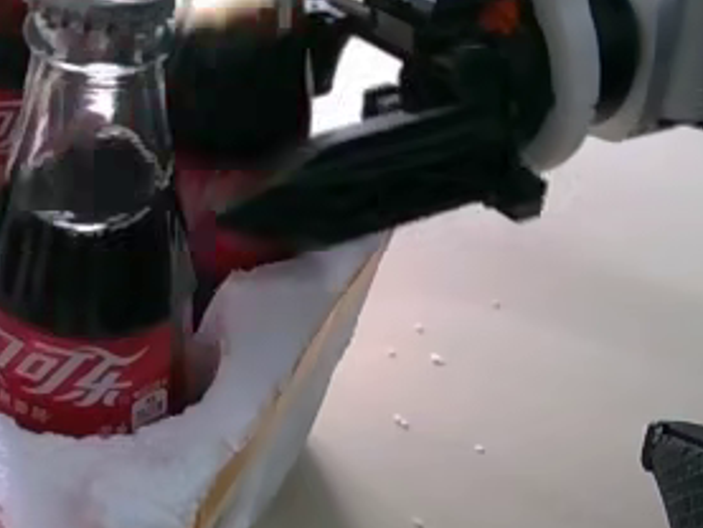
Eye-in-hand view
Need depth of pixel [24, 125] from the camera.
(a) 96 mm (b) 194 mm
b
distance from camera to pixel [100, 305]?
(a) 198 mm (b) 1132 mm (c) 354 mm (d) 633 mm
a
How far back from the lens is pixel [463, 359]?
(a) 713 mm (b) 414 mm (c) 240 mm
b
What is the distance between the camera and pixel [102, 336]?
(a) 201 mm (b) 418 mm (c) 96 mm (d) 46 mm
a
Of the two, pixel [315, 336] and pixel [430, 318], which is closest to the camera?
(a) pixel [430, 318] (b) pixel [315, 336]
b
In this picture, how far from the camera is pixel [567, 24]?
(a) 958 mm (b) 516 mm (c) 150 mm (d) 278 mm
d
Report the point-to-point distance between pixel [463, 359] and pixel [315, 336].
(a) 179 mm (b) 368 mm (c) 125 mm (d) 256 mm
a
